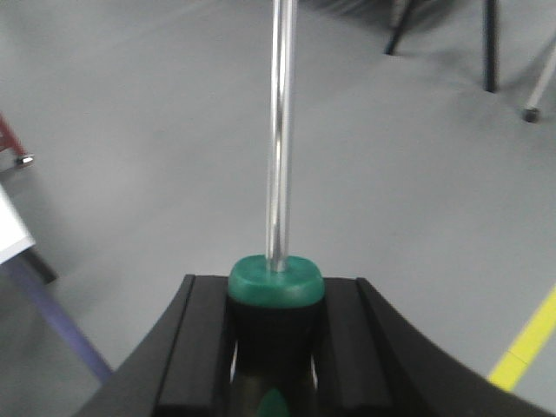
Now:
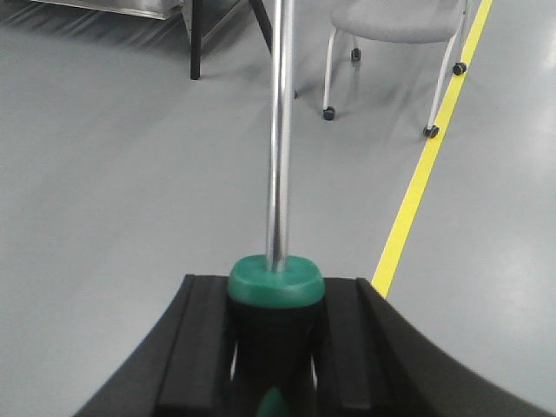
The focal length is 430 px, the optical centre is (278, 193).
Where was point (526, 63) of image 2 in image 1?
out of view
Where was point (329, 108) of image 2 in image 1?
[535, 109]
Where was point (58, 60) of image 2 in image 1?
[266, 14]
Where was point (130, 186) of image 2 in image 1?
[314, 140]
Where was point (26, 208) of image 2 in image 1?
[224, 137]
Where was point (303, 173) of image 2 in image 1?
[489, 168]
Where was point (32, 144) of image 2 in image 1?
[235, 84]
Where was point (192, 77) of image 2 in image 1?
[385, 52]
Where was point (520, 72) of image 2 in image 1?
out of view
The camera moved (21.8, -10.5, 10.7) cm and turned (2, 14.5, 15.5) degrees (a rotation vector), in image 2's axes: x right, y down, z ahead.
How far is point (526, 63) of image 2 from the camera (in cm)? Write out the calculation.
Match in image 1: out of view, so can't triangulate
Depth by eye: about 200.7 cm
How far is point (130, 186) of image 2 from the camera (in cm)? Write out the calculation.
Match in image 1: (314, 140)
Lens distortion: small
Without the rotation = (314, 140) rotated by (-2, -14.5, -15.5) degrees = (192, 161)
Shift in x = 192 - 130 = 62 px
Pixels from centre = 192 - 278 = -86 px
Depth = (focal length * move right - pixels from centre * move ahead) / shift = (430 * 21.8 - (-86) * 10.7) / 62 = (9374 - (-920.2)) / 62 = 10294.2 / 62 = 166.0 cm
